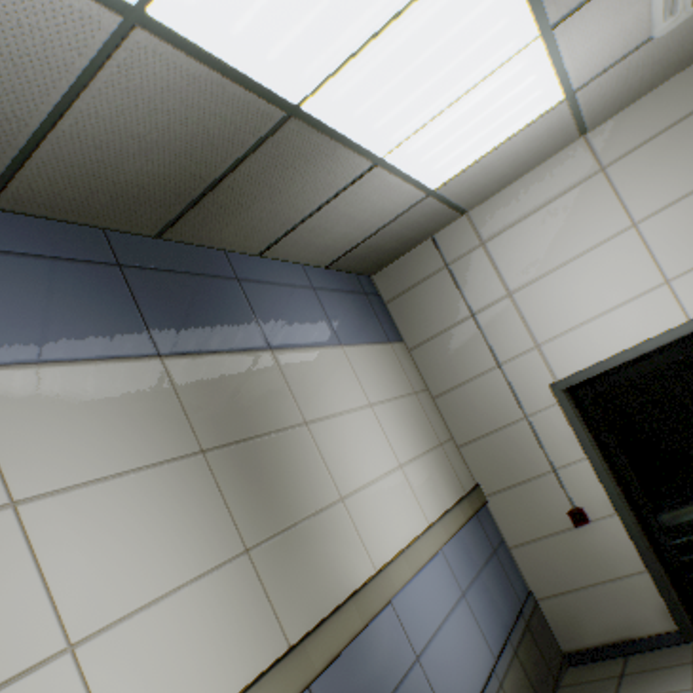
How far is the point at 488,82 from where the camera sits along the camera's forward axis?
3601mm

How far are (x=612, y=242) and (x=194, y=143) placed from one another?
3637 mm

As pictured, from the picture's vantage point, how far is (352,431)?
13.4ft

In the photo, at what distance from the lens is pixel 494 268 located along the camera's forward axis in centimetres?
552

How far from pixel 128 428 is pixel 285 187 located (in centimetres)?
171

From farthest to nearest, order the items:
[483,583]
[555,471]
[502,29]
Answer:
[555,471] > [483,583] > [502,29]

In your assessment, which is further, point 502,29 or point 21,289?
point 502,29

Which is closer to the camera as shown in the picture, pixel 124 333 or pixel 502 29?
pixel 124 333

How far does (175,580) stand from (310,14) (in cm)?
217

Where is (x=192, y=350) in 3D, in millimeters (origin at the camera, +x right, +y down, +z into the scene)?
(-797, 30, 3060)

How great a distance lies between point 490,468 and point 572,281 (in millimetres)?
1689

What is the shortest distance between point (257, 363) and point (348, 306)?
5.76 feet

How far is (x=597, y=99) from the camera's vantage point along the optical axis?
4.64 meters

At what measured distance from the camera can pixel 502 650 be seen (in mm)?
4321

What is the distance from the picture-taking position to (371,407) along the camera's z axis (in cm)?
454

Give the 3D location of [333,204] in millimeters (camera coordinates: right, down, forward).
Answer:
(-111, -872, 4014)

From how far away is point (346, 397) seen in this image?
14.0 ft

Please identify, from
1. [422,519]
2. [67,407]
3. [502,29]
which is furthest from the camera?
[422,519]

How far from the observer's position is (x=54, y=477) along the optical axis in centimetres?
200

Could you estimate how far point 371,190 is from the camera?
13.5ft

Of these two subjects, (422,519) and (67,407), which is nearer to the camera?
(67,407)

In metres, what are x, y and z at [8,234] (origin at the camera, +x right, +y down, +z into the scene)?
(-1.39, -0.45, 2.41)

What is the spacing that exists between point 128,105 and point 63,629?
6.12 feet
